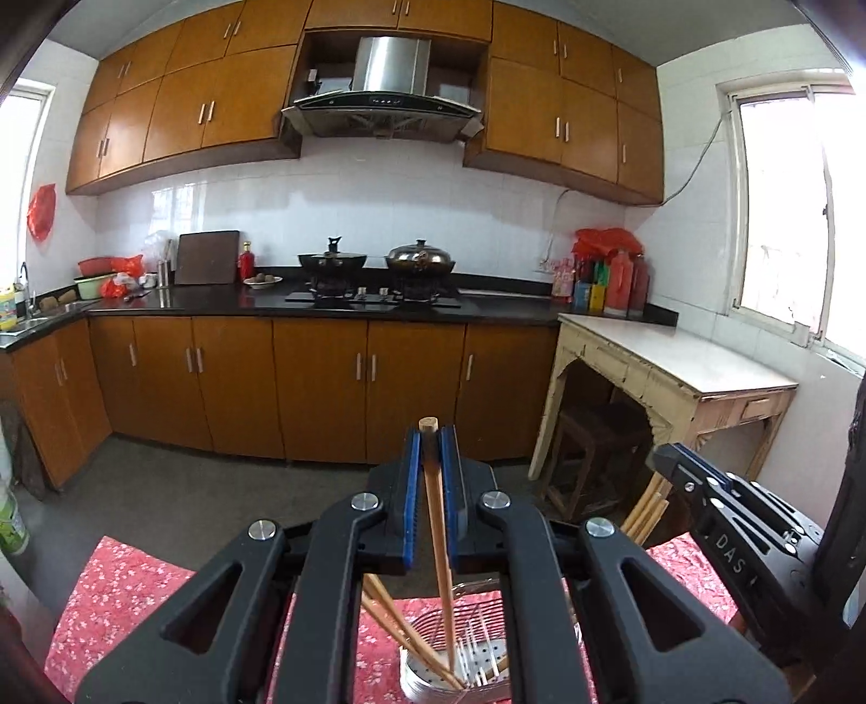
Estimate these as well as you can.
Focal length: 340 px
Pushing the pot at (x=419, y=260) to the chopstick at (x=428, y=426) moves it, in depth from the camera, closer
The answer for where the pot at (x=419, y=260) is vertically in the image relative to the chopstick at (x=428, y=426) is up.
